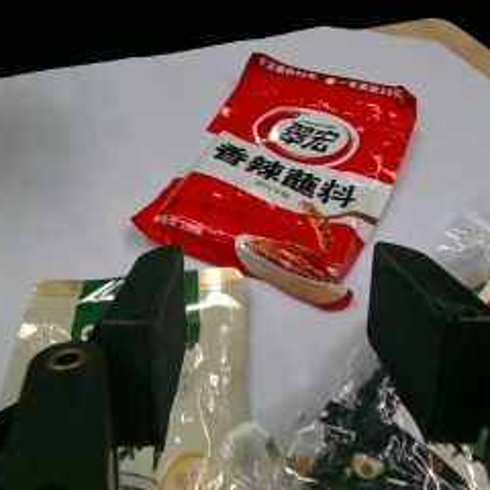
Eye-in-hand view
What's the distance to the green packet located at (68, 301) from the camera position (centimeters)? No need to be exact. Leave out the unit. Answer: 27
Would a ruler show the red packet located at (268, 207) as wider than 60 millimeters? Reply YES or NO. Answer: YES
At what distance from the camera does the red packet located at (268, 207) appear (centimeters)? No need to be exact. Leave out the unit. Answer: 31
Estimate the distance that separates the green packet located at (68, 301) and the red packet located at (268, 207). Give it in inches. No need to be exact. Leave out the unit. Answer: 6
